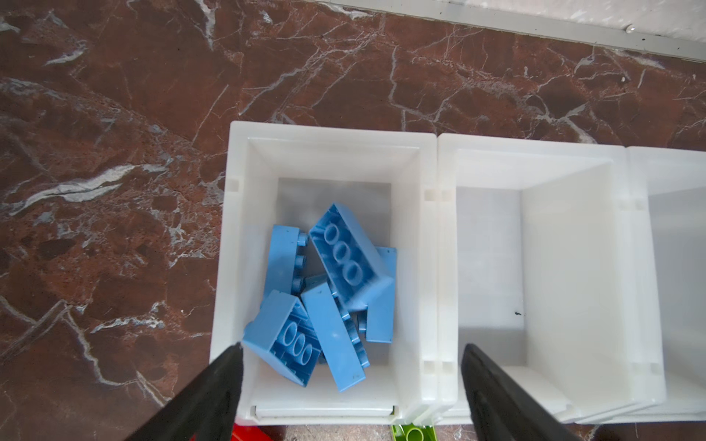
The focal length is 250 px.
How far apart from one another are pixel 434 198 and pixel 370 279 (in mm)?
64

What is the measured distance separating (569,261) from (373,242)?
0.143 m

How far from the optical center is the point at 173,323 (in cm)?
20.1

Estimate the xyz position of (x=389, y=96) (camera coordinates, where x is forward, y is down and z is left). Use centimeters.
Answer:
(23.1, -10.7, -3.6)

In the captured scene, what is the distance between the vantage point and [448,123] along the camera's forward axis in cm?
23.2

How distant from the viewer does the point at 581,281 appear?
0.553 feet

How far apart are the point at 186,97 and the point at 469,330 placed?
312mm

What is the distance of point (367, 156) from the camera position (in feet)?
0.513

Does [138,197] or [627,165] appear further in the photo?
[138,197]

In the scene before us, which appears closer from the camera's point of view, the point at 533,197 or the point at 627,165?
the point at 627,165

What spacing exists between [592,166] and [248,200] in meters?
0.218

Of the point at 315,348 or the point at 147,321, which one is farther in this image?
the point at 147,321

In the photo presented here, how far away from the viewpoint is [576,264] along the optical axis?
173mm

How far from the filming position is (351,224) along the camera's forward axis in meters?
0.180

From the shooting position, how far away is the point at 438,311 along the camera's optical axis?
13.7cm

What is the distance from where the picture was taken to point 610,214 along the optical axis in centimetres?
15.2

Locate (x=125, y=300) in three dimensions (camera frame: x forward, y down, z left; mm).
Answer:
(200, 62, 183)

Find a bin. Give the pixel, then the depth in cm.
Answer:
(236,267), 13.3 cm
